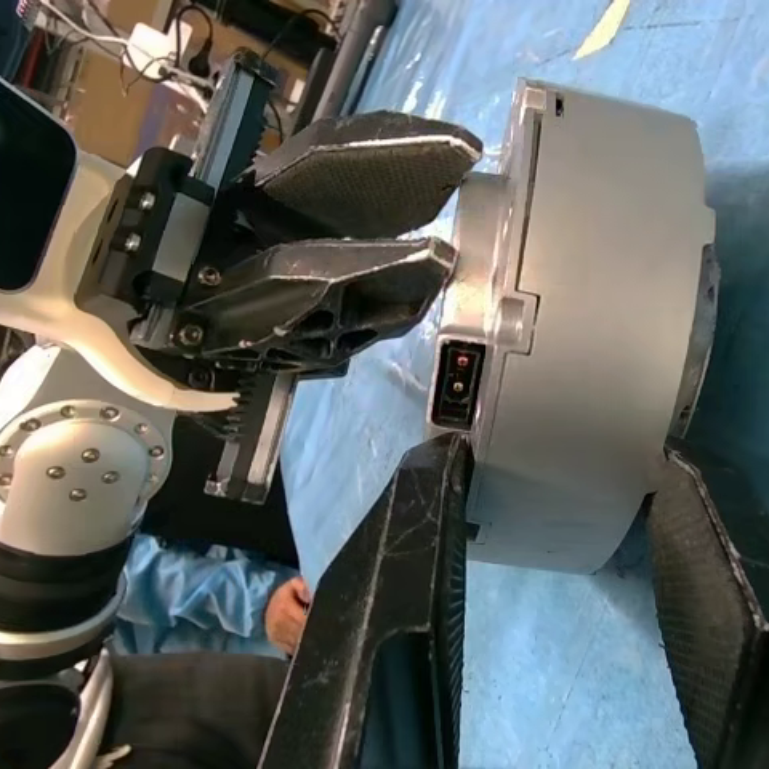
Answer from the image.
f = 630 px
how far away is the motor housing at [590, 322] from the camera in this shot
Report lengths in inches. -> ~3in
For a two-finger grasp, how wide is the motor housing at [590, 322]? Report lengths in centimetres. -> ~4cm
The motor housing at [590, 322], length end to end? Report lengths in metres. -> ~0.08m
